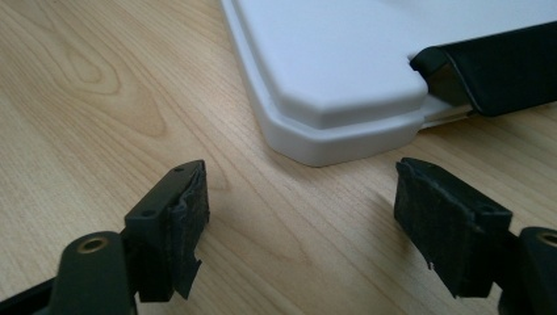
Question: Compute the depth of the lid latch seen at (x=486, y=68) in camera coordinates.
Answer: Around 3.6 inches.

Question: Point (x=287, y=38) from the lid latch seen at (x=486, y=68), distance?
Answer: Roughly 2.8 inches in a straight line.

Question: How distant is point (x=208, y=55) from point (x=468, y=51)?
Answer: About 4.6 inches apart.

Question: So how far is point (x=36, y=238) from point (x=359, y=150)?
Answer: Around 4.9 inches, point to point.

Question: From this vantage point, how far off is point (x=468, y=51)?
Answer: 3.7 inches, roughly.

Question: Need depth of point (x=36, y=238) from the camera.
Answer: 4.0 inches.

